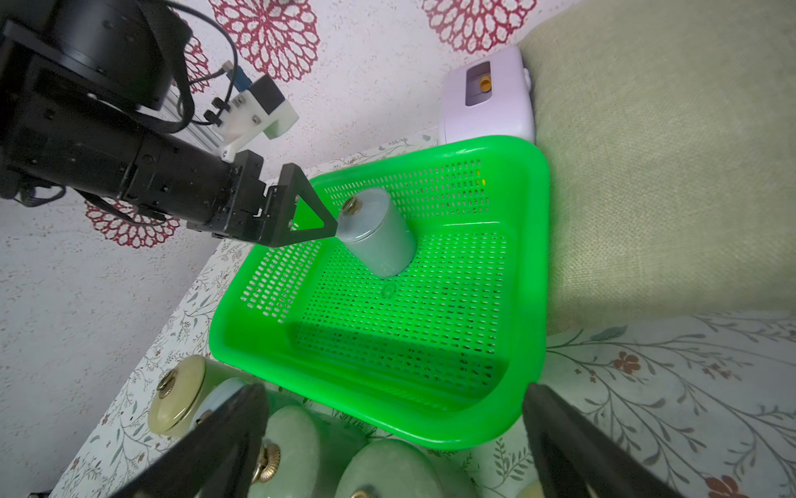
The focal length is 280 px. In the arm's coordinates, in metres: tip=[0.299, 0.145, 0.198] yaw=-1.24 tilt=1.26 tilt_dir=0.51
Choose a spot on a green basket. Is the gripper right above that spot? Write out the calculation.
Green basket: pixel (418, 350)
Spot straight below the gripper: (474, 450)
Offset right in the image: about -0.071 m
Offset up in the image: about 0.102 m
Image right, in the arm's axes = (cos(yaw), sin(yaw)) = (cos(-1.24), sin(-1.24)) = (0.325, -0.946)
Image up, in the arm's axes = (-sin(yaw), cos(yaw)) = (0.946, 0.325)
Move = offset right * image right + offset up * image up = -0.071 * (0.325, -0.946) + 0.102 * (0.946, 0.325) = (0.073, 0.100) m
Goal = tip + move = (0.299, 0.145) + (0.073, 0.100) = (0.372, 0.245) m
Distance to move = sqrt(0.073^2 + 0.100^2) = 0.124 m
Lined up (within 0.02 m)? 0.124 >= 0.02, so no
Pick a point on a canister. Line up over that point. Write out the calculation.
Canister: pixel (374, 232)
Spot straight below the gripper: (474, 450)
Offset right in the image: about -0.078 m
Offset up in the image: about 0.195 m
Image right, in the arm's axes = (cos(yaw), sin(yaw)) = (cos(-1.24), sin(-1.24)) = (0.325, -0.946)
Image up, in the arm's axes = (-sin(yaw), cos(yaw)) = (0.946, 0.325)
Move = offset right * image right + offset up * image up = -0.078 * (0.325, -0.946) + 0.195 * (0.946, 0.325) = (0.159, 0.137) m
Goal = tip + move = (0.299, 0.145) + (0.159, 0.137) = (0.458, 0.282) m
Distance to move = sqrt(0.159^2 + 0.137^2) = 0.210 m
Lined up already (within 0.02 m)? 0.210 >= 0.02, so no
